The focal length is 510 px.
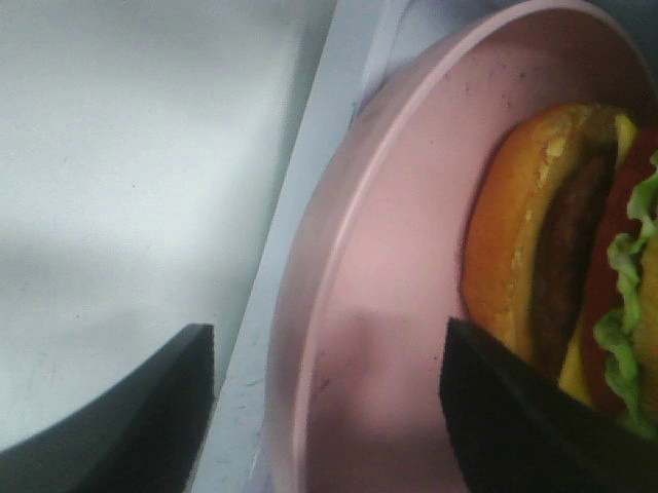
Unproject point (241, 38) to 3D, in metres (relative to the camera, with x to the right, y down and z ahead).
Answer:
(-0.032, -0.068, 0.188)

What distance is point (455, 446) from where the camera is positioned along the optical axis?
0.11 meters

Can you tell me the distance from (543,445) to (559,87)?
16.7 centimetres

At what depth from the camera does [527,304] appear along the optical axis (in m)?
0.20

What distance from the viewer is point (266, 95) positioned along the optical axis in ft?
0.64

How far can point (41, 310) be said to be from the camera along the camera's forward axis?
15.9cm

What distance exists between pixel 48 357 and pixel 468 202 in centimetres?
15.9

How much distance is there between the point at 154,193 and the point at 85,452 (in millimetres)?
118

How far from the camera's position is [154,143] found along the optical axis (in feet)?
0.57

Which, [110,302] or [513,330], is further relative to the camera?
[513,330]

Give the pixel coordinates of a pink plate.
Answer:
(391,258)

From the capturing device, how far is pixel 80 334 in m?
0.17

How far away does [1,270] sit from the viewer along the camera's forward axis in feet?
0.50

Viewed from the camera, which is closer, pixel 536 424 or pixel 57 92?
pixel 536 424

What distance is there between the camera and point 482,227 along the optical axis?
0.20m

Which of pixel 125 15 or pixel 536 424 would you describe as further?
pixel 125 15

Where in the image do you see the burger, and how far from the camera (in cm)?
(555, 258), 19.1 cm

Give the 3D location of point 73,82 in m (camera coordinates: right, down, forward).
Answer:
(-0.077, -0.043, 0.156)

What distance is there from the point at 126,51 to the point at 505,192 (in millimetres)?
142
